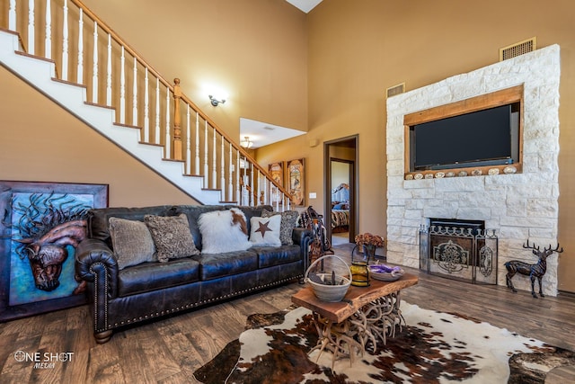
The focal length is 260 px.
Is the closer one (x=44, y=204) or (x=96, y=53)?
(x=44, y=204)

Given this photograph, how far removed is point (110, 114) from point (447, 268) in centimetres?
470

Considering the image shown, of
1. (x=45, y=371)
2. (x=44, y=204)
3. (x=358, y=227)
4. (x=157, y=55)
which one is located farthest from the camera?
(x=358, y=227)

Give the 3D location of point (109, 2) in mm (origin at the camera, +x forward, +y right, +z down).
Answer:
(3758, -2604, -2768)

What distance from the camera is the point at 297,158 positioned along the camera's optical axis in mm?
6527

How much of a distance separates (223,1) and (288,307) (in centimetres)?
550

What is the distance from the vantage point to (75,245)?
8.57ft

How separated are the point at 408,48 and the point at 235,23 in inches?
130

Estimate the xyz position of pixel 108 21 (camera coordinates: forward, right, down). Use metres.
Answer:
(3.76, -2.62, -2.49)

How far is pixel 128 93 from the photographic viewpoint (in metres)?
3.91

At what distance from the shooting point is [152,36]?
4152mm

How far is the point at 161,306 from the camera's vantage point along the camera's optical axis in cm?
219

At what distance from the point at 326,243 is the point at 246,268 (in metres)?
1.81

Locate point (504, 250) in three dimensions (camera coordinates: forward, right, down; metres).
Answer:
(3.18, 2.68, 0.72)

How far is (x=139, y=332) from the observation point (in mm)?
2074

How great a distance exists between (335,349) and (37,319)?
2643 millimetres

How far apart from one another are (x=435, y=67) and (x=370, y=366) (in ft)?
13.9

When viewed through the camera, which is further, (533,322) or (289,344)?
(533,322)

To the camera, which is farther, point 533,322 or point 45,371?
point 533,322

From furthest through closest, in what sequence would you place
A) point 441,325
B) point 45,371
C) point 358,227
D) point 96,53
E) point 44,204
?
point 358,227
point 96,53
point 44,204
point 441,325
point 45,371

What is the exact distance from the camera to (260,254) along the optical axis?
2.82 meters

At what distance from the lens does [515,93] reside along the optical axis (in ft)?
10.2

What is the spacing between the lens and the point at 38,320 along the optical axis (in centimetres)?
229
